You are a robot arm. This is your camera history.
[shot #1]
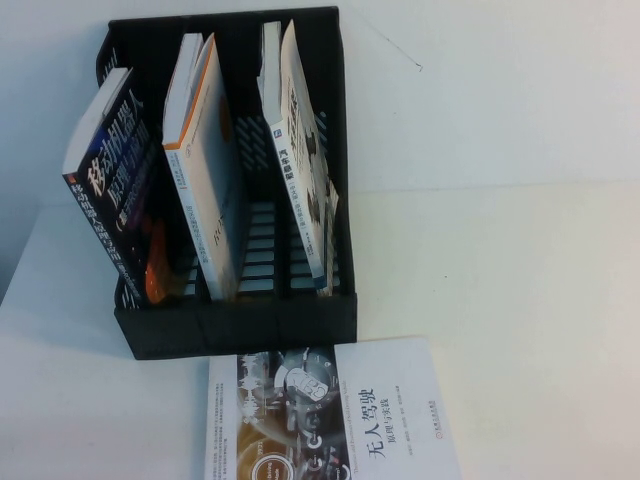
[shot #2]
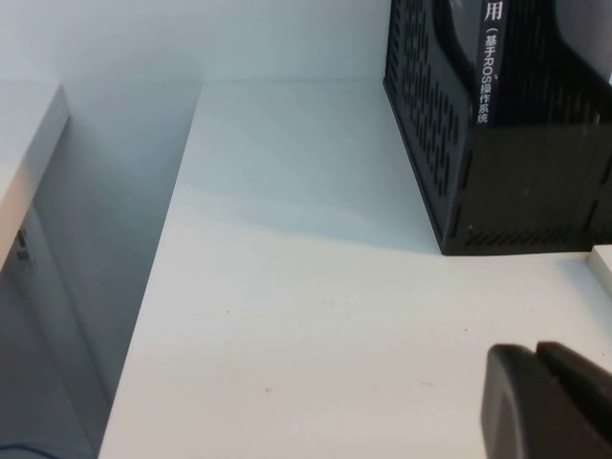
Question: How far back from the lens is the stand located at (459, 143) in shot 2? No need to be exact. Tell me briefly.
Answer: Depth: 14 in.

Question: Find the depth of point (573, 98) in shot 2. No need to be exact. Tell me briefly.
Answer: It's about 16 in away.

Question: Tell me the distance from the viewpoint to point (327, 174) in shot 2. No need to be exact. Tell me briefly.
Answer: Estimated at 19 in.

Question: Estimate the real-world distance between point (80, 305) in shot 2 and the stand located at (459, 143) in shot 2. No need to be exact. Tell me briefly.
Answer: Around 25 in, point to point.

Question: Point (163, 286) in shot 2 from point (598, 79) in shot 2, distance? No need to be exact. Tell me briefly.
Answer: Around 12 in, point to point.

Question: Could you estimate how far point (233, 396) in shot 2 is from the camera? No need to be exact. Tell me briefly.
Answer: About 12 in.

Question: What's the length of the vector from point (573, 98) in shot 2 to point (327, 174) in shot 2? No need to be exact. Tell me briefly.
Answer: 7 in

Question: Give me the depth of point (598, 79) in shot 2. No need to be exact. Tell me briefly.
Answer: The depth is 15 in.

